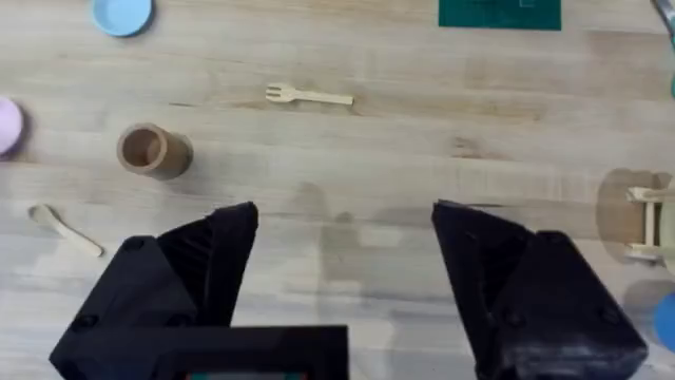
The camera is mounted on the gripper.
Input: width of the tan cup at (153, 152)? Answer in millimetres. A rough figure will do.
Output: 54 mm
